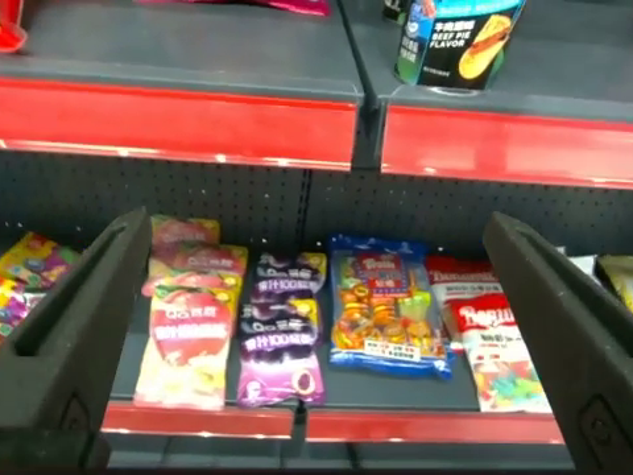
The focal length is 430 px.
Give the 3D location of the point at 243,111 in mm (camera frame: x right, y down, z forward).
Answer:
(-42, -73, 249)

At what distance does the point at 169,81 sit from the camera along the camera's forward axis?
24.4 cm

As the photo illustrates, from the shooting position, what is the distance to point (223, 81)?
250mm

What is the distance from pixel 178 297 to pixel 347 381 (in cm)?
25.6

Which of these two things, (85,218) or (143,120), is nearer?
(143,120)

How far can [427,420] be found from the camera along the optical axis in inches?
21.84

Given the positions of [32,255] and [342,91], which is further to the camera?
[32,255]

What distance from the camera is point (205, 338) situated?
557 millimetres

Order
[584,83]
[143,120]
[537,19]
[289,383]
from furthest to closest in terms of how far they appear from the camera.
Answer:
[289,383] → [537,19] → [584,83] → [143,120]

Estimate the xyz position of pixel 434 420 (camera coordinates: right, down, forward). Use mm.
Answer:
(151, 235, 556)

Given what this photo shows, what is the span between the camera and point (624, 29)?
17.03 inches

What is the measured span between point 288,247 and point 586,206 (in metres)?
0.494

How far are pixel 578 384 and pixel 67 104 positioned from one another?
26.9cm

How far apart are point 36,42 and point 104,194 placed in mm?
411

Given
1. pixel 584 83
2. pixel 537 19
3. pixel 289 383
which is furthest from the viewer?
pixel 289 383

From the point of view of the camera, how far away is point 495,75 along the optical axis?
0.935 ft

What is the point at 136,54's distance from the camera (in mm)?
272

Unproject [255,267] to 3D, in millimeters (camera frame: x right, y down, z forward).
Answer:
(-99, 50, 690)

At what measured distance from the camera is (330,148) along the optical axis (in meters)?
0.258

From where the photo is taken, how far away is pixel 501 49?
0.871ft

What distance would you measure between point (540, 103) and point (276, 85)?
15.7 centimetres

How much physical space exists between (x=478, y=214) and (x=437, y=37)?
1.670 feet

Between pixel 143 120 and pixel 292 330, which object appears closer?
pixel 143 120
